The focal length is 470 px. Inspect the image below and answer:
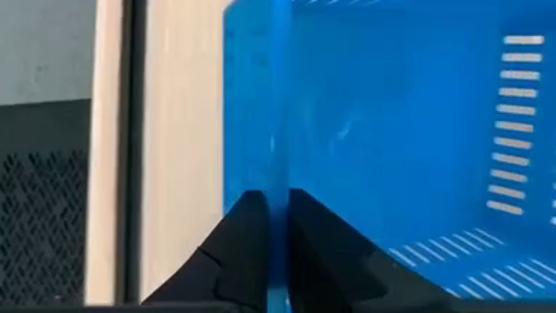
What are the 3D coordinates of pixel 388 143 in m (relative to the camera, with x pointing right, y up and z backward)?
(0.044, 0.006, -0.197)

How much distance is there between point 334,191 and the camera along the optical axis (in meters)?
0.19

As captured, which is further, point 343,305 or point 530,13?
point 530,13

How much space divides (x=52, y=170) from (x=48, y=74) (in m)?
0.70

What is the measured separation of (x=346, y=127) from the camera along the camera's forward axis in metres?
0.19

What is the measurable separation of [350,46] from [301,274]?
0.12 meters

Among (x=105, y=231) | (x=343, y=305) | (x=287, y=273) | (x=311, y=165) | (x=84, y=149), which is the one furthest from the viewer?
(x=84, y=149)

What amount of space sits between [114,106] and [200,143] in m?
0.07

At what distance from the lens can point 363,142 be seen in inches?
7.59

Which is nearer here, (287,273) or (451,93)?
(287,273)

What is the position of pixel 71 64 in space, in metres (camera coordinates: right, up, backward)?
(-0.534, 0.238, -1.144)

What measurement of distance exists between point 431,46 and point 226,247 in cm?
15.4

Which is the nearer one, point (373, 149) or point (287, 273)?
point (287, 273)

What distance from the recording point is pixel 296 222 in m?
0.09

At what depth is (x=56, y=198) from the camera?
0.56m

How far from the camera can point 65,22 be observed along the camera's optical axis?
1158 millimetres

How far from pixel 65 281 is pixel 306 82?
1.609 feet

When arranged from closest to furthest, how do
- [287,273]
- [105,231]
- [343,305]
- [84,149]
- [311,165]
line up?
[343,305], [287,273], [311,165], [105,231], [84,149]

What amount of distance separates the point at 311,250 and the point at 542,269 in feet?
0.51

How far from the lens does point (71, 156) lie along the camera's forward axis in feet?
1.85

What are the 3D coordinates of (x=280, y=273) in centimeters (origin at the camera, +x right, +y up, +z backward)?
(0.0, -2.3, -9.5)

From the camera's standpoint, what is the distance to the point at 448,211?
0.21 meters

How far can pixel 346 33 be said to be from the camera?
183 millimetres
